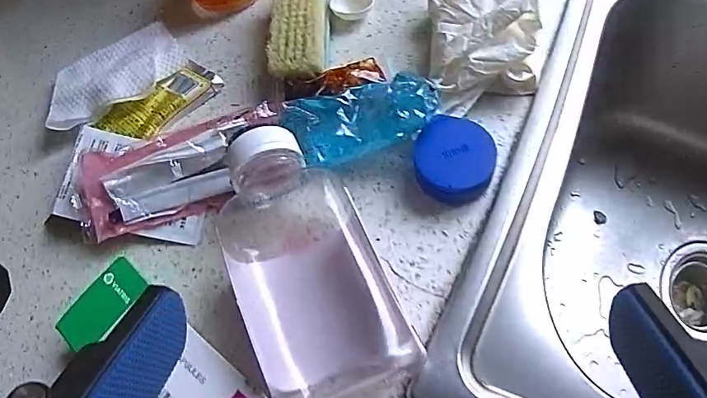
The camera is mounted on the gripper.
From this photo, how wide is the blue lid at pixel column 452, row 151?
about 4.1 cm
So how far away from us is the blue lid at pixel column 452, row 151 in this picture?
about 25.7 cm
